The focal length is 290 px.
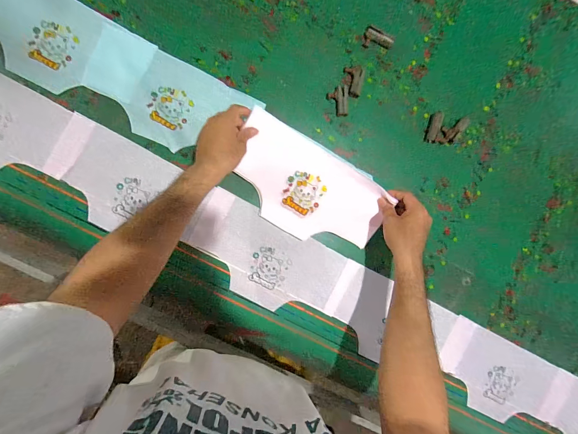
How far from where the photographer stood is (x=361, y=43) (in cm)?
57.7

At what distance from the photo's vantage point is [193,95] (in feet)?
1.78

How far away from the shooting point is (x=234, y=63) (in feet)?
1.83

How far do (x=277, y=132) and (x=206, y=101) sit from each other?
0.15 meters

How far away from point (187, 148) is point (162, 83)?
0.13 meters

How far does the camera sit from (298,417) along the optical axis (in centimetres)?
35.1

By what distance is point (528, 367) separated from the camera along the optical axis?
2.072 ft

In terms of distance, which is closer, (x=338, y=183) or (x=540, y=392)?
(x=338, y=183)

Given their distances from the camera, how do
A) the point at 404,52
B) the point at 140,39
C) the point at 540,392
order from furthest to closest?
the point at 540,392 → the point at 404,52 → the point at 140,39

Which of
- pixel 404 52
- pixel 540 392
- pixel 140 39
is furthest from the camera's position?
pixel 540 392

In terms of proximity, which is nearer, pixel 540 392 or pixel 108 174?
pixel 108 174

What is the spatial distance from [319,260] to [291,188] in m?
0.16

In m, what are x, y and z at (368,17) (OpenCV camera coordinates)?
(0.159, -0.398, 0.573)

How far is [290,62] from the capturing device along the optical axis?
0.57 metres

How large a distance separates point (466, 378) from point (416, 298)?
340 mm

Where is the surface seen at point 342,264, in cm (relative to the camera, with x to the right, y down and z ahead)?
(10.9, 9.7, 58.4)

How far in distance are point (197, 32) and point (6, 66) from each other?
34.2 cm

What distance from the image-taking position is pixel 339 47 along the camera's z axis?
1.899 feet

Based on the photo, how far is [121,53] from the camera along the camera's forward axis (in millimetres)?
525

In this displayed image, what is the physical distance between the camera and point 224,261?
1.855 feet

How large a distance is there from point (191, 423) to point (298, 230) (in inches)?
14.65

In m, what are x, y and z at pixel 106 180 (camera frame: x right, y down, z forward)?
(-0.341, -0.069, 0.536)
